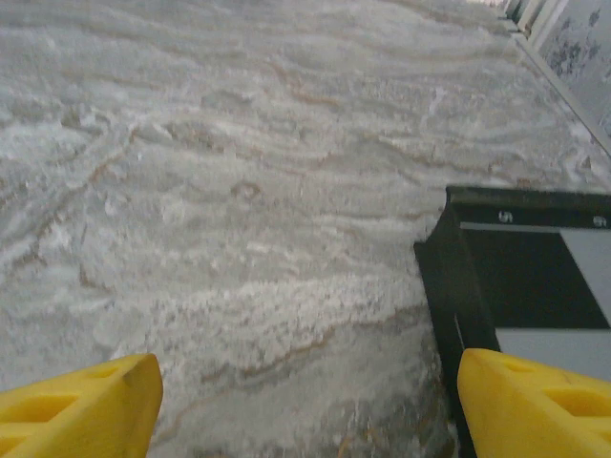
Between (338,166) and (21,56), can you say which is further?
(21,56)

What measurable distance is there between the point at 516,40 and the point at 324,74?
0.198 m

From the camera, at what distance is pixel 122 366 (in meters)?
0.082

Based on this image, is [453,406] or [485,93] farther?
[485,93]

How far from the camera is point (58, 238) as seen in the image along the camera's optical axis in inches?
6.45

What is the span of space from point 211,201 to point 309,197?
0.050m

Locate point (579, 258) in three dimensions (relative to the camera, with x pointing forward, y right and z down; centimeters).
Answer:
(13.3, 9.8, 1.0)

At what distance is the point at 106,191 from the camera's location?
0.182m

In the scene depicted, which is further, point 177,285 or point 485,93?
point 485,93

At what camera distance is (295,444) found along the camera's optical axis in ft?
0.411

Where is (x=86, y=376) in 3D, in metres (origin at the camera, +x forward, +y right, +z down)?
(0.078, -0.047, 0.031)

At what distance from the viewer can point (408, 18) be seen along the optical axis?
336 millimetres

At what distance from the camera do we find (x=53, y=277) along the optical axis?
0.153 metres

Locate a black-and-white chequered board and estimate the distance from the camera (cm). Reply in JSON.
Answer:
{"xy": [525, 286], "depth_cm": 12.3}

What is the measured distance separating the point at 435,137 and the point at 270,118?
0.104 meters

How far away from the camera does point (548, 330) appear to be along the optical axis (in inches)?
4.51

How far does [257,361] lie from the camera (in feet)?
0.462

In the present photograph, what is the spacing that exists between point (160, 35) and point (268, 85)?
9.8 centimetres
